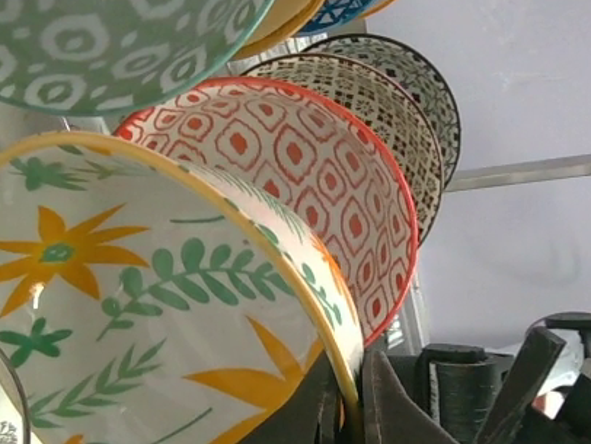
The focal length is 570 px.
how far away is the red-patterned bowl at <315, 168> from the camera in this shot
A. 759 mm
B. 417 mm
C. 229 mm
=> C
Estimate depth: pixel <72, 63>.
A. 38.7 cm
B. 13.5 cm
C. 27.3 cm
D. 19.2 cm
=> D
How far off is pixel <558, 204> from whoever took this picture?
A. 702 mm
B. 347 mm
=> A
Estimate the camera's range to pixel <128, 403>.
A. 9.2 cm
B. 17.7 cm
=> B
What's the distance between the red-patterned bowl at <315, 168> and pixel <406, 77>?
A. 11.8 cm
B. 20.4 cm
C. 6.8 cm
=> A
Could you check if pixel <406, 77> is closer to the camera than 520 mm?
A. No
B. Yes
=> B
